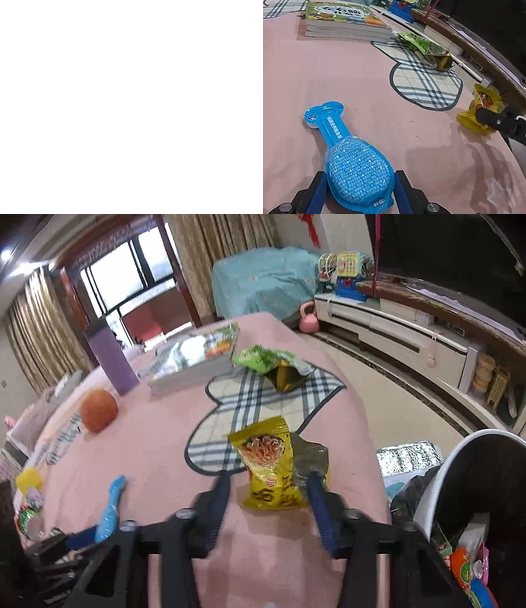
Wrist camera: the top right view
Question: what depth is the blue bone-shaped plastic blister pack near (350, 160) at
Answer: 11.4 cm

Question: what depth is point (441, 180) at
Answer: 14.2 cm

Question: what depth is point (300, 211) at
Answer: 6.0 cm

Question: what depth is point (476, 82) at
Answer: 97.5 cm

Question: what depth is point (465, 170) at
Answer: 16.2 cm

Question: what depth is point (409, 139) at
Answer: 16.1 cm

